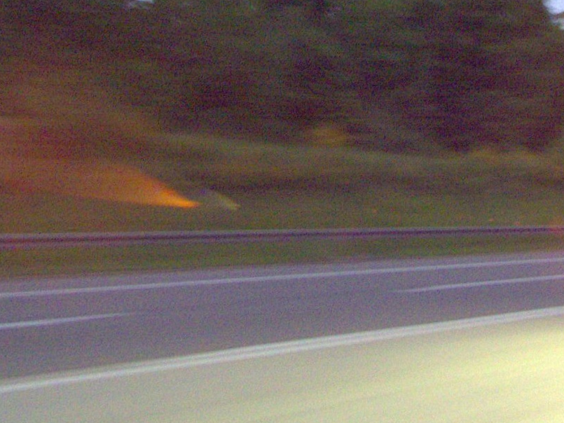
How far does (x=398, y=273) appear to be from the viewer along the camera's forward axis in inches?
616

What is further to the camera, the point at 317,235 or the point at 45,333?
the point at 317,235

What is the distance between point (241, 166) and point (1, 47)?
11424 millimetres

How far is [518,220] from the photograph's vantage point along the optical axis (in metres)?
28.2

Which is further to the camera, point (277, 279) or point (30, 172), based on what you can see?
point (30, 172)

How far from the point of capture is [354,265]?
1823 centimetres

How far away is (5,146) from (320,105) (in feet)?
56.0

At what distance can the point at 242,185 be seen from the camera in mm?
24222

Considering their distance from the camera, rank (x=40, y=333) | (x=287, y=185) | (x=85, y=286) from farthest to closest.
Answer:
(x=287, y=185) → (x=85, y=286) → (x=40, y=333)

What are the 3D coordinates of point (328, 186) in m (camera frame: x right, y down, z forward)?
(1.78, -0.88, 25.88)

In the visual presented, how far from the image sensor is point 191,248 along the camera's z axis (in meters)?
19.0

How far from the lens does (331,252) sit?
63.7ft

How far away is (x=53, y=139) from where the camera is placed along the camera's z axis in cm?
2281

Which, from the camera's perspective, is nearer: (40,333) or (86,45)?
(40,333)

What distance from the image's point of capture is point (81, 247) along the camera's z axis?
18.7 metres

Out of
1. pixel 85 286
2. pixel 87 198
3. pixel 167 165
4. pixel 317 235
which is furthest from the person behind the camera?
pixel 167 165

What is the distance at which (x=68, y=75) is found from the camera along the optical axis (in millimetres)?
29264

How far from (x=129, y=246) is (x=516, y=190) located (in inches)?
754

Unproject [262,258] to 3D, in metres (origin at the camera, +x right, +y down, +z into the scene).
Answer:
(-0.45, 1.20, 18.66)

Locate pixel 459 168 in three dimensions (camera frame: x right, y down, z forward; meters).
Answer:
(8.00, -1.88, 30.55)

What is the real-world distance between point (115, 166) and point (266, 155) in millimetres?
5290

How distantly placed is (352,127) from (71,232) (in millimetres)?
21843

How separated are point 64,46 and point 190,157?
11739 millimetres
